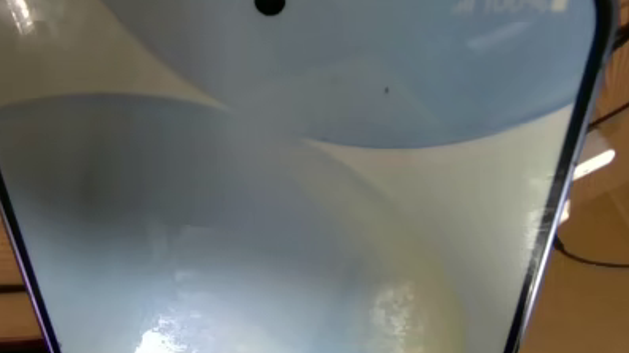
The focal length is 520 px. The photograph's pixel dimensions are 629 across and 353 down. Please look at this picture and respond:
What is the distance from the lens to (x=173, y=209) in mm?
67

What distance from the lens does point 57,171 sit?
64 mm

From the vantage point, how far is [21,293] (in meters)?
0.32

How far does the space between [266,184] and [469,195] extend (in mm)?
26

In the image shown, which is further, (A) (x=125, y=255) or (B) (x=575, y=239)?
(B) (x=575, y=239)

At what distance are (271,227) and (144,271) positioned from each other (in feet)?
0.06

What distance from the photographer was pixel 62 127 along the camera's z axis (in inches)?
2.42

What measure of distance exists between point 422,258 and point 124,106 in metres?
0.04

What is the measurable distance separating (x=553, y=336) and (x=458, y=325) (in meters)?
0.85

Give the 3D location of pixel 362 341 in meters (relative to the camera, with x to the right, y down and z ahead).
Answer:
(0.007, 0.025, 0.078)

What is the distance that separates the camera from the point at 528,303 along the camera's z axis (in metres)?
0.08

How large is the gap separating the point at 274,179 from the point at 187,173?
1.1 cm

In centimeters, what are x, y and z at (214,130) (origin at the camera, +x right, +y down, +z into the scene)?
(-1.2, -0.6, 6.2)

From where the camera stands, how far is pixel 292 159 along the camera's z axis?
0.06 metres

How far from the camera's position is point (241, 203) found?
0.220 ft

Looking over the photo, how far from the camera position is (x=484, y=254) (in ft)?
0.23

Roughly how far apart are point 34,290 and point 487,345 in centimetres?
6.9

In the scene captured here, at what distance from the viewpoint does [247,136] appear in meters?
0.06

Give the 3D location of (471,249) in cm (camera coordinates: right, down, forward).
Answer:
(2.1, 1.0, 7.1)

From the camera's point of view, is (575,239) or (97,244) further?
(575,239)
